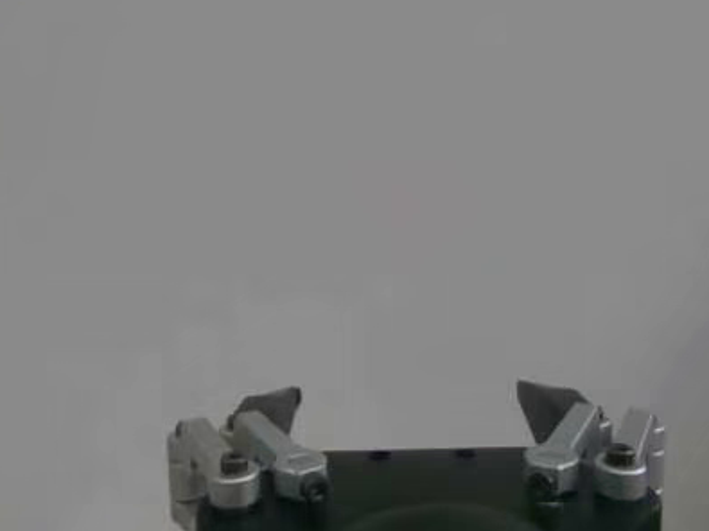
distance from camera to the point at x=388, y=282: 15.8in
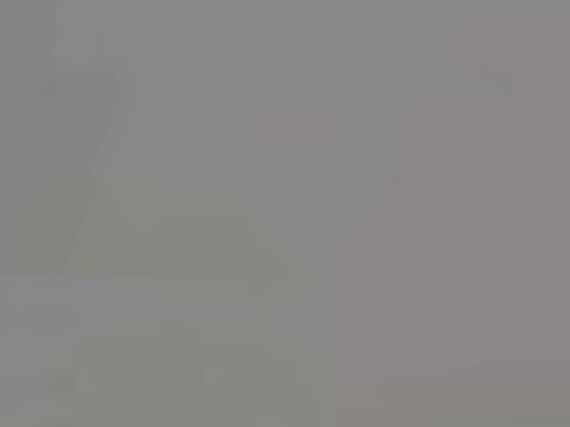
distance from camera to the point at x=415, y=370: 20.3in
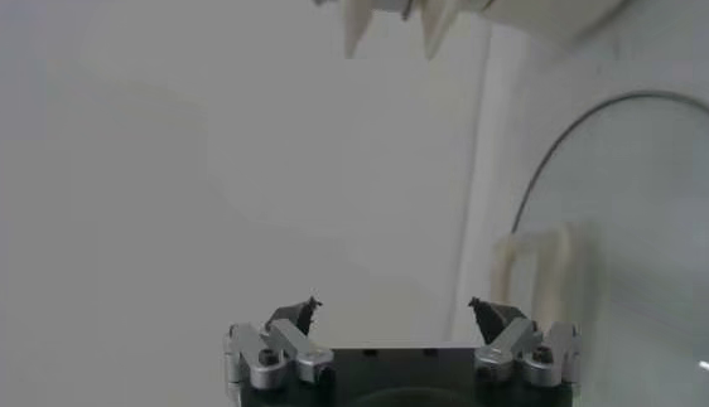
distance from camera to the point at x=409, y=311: 22.6in
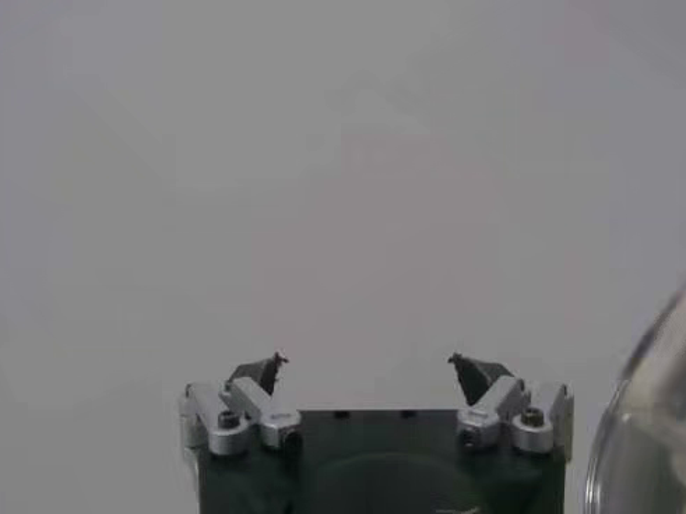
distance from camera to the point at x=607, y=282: 18.4in
